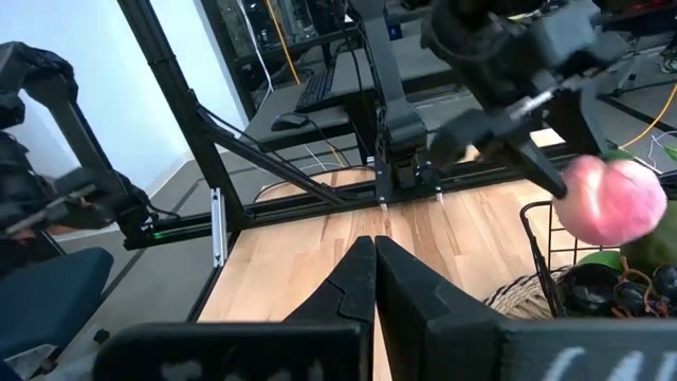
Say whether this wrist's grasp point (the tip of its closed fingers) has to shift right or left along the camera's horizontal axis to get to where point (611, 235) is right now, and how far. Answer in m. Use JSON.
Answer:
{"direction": "right", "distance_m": 0.212}

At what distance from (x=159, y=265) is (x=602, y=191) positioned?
2.427 metres

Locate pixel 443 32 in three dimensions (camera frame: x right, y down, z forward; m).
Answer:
(0.097, -0.157, 0.338)

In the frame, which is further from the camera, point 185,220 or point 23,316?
point 23,316

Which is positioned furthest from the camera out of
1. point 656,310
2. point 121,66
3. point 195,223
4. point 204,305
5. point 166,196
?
point 166,196

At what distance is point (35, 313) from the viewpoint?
114.2cm

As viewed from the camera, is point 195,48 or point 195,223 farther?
point 195,48

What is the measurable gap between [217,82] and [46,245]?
80.32 inches

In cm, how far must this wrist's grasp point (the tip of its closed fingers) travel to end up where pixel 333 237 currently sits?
52.0

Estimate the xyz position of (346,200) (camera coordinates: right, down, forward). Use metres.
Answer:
(0.002, 0.020, 0.683)

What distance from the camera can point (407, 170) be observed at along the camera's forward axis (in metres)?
0.650

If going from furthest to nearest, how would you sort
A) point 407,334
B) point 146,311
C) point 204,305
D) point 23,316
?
point 146,311, point 23,316, point 204,305, point 407,334

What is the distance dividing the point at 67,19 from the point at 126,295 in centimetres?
204.3

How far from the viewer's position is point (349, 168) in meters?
0.829

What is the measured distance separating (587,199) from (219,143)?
0.561m

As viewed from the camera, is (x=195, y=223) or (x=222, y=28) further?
(x=222, y=28)

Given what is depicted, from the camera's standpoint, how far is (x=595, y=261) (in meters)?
0.301

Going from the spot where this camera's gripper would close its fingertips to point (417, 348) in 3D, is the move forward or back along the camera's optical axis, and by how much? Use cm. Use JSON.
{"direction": "back", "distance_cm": 4.5}

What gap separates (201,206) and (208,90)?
1.265 m

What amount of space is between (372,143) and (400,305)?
3.088ft

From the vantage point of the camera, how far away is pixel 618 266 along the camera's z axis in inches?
12.58

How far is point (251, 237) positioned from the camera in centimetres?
68.9

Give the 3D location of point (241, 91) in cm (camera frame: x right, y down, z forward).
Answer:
(-109.0, -103.9, 358.6)

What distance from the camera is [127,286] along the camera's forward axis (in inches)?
81.69

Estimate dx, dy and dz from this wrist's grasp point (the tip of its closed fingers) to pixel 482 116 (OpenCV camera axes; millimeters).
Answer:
(112, -84, 197)

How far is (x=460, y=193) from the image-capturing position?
0.643 metres

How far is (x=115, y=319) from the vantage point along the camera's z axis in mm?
1844
